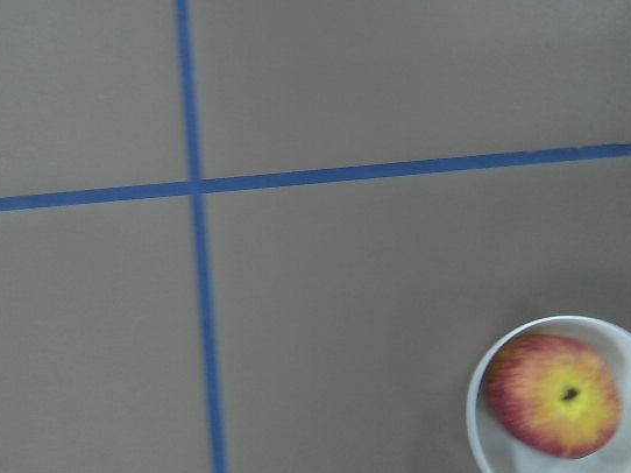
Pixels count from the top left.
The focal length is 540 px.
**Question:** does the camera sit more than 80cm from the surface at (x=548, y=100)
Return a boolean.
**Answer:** False

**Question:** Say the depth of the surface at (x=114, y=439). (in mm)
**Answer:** 352

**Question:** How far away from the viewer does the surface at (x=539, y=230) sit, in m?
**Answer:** 0.369

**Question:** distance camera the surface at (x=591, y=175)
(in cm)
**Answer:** 37.4

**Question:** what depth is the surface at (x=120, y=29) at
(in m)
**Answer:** 0.388

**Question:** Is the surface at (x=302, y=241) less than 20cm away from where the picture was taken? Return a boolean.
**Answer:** False

